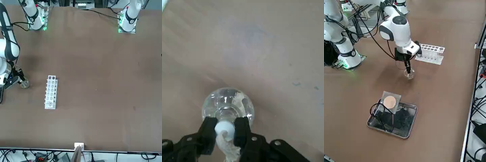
Estimate the distance from the camera to point (265,31). -> about 0.233 m
What distance separates point (275,83) from the camera? -> about 0.241 m
Say the depth of point (197,128). -> about 0.253 m
Point (247,82) and point (275,83): distance? -> about 0.051 m
